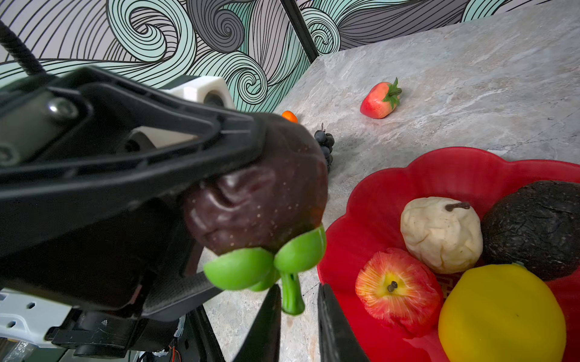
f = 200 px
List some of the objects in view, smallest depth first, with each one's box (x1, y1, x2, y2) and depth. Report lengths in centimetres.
1. yellow fruit: [438, 264, 566, 362], 13.8 cm
2. red apple: [356, 248, 443, 337], 17.3 cm
3. red plate: [317, 148, 580, 362], 26.1 cm
4. red strawberry: [360, 78, 402, 119], 36.4 cm

